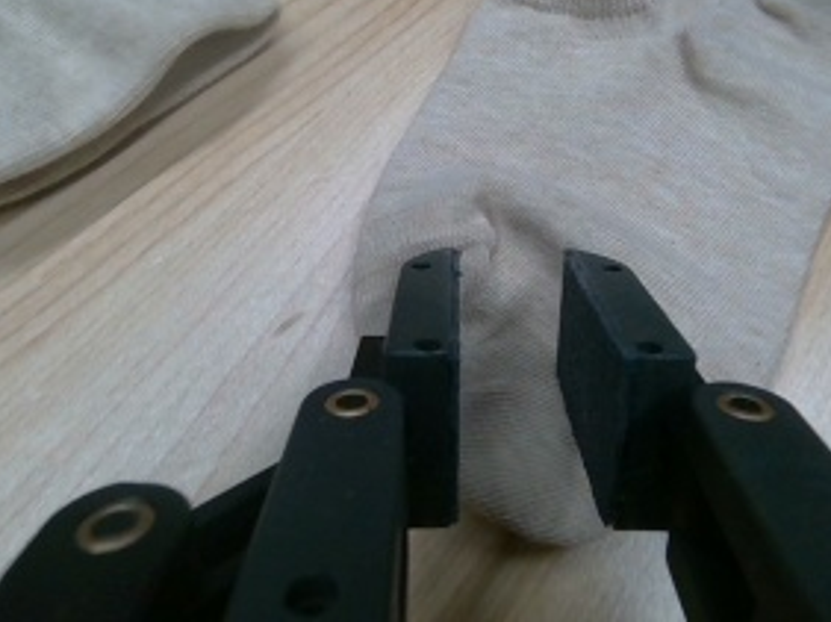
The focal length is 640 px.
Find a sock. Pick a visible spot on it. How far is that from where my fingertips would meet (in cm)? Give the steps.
Where the fingertips would meet: pixel (502, 311), depth ≈ 11.4 cm
Sock: pixel (632, 134), depth ≈ 12.9 cm
Forward = object depth - fingertip depth = 12.9 - 11.4 = 1.5 cm
Right of the fingertips ≈ 2.8 cm
Down from the fingertips ≈ -3.5 cm
Total distance = √(forward² + right² + down²) = √(1.5² + 2.8² + (-3.5)²) = 4.7 cm
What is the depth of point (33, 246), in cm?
12.0
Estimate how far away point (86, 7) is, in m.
0.12
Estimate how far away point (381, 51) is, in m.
0.15
